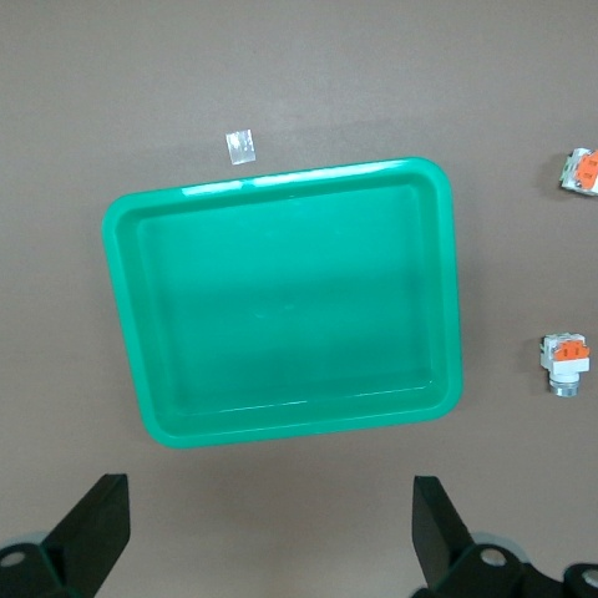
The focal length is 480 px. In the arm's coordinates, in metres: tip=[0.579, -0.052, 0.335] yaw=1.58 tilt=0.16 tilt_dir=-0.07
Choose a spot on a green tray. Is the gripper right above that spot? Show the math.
Green tray: pixel (287, 302)
Where the gripper would land: (297, 282)
Gap right in the image: about -0.011 m
Gap up in the image: about -0.020 m
Image right, in the arm's axes = (cos(yaw), sin(yaw)) = (cos(1.58), sin(1.58)) = (-0.009, 1.000)
Image up, in the arm's axes = (-sin(yaw), cos(yaw)) = (-1.000, -0.009)
Move = gap right * image right + gap up * image up = -0.011 * (-0.009, 1.000) + (-0.020) * (-1.000, -0.009) = (0.020, -0.011) m
Target = tip + move = (0.579, -0.052) + (0.020, -0.011) = (0.599, -0.063) m
Distance to move = sqrt(0.020^2 + (-0.011)^2) = 0.023 m
Lined up (within 0.02 m)? 0.023 >= 0.02, so no
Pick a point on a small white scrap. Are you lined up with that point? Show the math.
Small white scrap: pixel (239, 142)
Where the gripper would land: (297, 282)
Gap right in the image: about -0.054 m
Gap up in the image: about 0.141 m
Image right, in the arm's axes = (cos(yaw), sin(yaw)) = (cos(1.58), sin(1.58)) = (-0.009, 1.000)
Image up, in the arm's axes = (-sin(yaw), cos(yaw)) = (-1.000, -0.009)
Move = gap right * image right + gap up * image up = -0.054 * (-0.009, 1.000) + 0.141 * (-1.000, -0.009) = (-0.141, -0.055) m
Target = tip + move = (0.579, -0.052) + (-0.141, -0.055) = (0.438, -0.107) m
Distance to move = sqrt((-0.141)^2 + (-0.055)^2) = 0.151 m
Lined up (within 0.02 m)? 0.151 >= 0.02, so no
